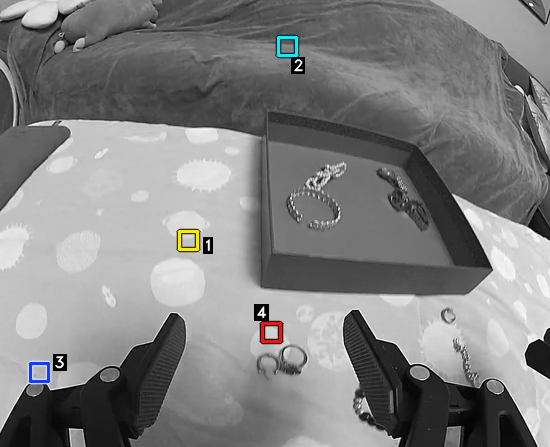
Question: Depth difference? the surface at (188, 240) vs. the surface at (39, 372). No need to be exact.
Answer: 114 mm

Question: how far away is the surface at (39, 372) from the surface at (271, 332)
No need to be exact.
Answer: 186 mm

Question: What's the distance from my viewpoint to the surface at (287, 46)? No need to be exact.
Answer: 869 mm

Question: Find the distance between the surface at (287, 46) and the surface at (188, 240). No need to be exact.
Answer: 913 mm

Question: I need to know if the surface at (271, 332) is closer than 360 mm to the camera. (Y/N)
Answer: Y

